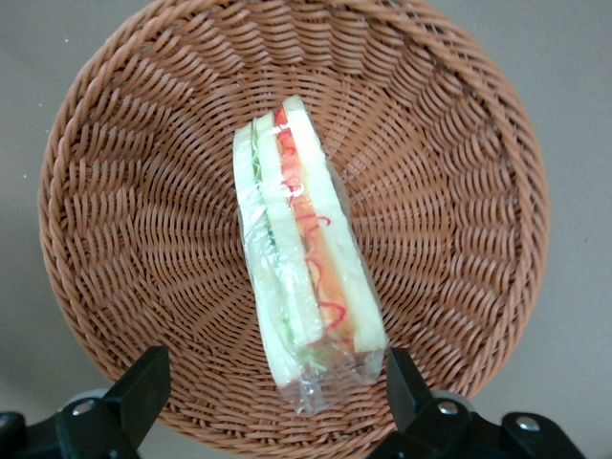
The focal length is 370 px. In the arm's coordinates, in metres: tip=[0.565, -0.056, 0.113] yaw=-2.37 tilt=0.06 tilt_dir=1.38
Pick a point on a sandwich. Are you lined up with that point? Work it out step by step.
Sandwich: at (304, 279)
Spot straight below the gripper: (281, 353)
Error right in the image: about 0.009 m
Error up in the image: about 0.031 m
Image right, in the arm's axes = (cos(yaw), sin(yaw)) = (cos(-2.37), sin(-2.37)) = (-0.717, -0.697)
Image up, in the arm's axes = (-sin(yaw), cos(yaw)) = (0.697, -0.717)
Move = error right * image right + error up * image up = 0.009 * (-0.717, -0.697) + 0.031 * (0.697, -0.717) = (0.015, -0.028) m
Target = tip + move = (0.565, -0.056) + (0.015, -0.028) = (0.580, -0.084) m
Length of the move = sqrt(0.015^2 + (-0.028)^2) = 0.032 m
Lined up (within 0.02 m)? 0.032 >= 0.02, so no
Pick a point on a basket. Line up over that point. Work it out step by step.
Basket: at (116, 191)
Spot straight below the gripper: (281, 353)
Error right in the image: about -0.120 m
Error up in the image: about 0.064 m
Image right, in the arm's axes = (cos(yaw), sin(yaw)) = (cos(-2.37), sin(-2.37)) = (-0.717, -0.697)
Image up, in the arm's axes = (-sin(yaw), cos(yaw)) = (0.697, -0.717)
Move = error right * image right + error up * image up = -0.120 * (-0.717, -0.697) + 0.064 * (0.697, -0.717) = (0.131, 0.038) m
Target = tip + move = (0.565, -0.056) + (0.131, 0.038) = (0.696, -0.018) m
Length of the move = sqrt(0.131^2 + 0.038^2) = 0.136 m
Lined up already (within 0.02 m)? 0.136 >= 0.02, so no
